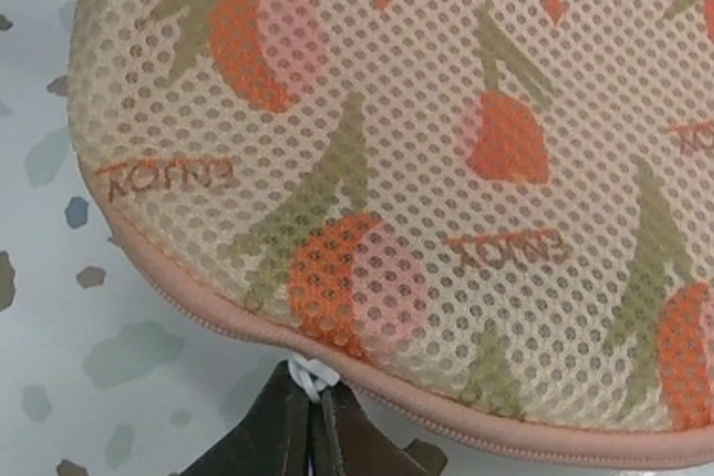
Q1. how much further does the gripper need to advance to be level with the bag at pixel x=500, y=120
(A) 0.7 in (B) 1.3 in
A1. B

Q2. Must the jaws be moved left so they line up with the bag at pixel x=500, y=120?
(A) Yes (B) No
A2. B

